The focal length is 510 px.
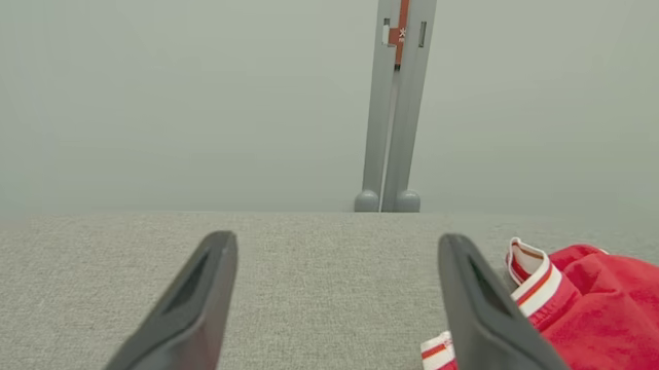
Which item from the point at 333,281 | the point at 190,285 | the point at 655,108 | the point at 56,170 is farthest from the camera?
the point at 655,108

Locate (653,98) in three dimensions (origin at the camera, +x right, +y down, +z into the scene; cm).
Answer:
(51.1, -13.7, 80.6)

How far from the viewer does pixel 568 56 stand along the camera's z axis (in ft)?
2.501

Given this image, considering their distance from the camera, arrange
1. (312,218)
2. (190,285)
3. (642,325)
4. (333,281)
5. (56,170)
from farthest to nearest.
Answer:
(56,170) > (312,218) > (333,281) > (642,325) > (190,285)

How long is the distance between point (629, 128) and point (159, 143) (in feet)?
2.431

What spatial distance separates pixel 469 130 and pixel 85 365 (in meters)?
0.657

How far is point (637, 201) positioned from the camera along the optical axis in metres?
0.886

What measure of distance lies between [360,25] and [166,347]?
686 mm

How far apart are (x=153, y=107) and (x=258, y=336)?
509mm

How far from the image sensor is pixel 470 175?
0.830 meters

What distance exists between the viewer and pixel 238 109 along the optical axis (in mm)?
739

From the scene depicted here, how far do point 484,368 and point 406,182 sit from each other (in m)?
0.752

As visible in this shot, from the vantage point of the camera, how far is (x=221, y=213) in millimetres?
463

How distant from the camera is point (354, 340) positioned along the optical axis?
30.4 centimetres

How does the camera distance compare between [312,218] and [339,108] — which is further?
[339,108]

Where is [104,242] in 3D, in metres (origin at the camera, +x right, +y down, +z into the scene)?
(-0.184, 0.047, 0.405)

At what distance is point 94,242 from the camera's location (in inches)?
15.95

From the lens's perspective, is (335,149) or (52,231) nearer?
(52,231)

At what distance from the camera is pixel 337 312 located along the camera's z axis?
0.327 m

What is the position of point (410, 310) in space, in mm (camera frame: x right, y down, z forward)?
(55, 85, 334)

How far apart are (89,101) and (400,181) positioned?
47.9 centimetres

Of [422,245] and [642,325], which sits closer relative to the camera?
[642,325]

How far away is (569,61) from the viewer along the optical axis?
30.12 inches
